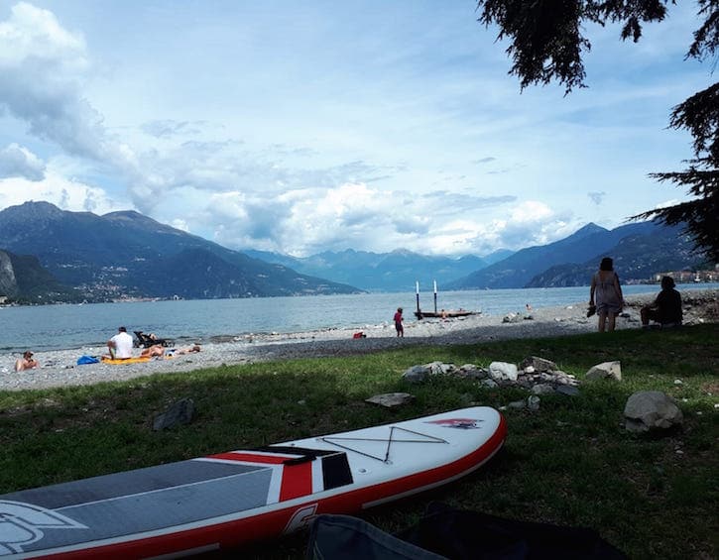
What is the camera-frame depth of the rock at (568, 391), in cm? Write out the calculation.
Edge pixels: (555, 389), (579, 391)
Actual size across the line of sight ≈ 36.0 cm
Apparent size = √((579 - 555)² + (391 - 389)²) = 24 px
Focal length ≈ 510 px
Depth = focal length · actual size / apparent size = 510 · 36.0 / 24 = 765.0 cm
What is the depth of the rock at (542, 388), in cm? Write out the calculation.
Edge pixels: (531, 390), (554, 390)
Actual size across the line of sight ≈ 36.7 cm
Apparent size = 554 - 531 = 23 px
Depth = focal length · actual size / apparent size = 510 · 36.7 / 23 = 813.8 cm
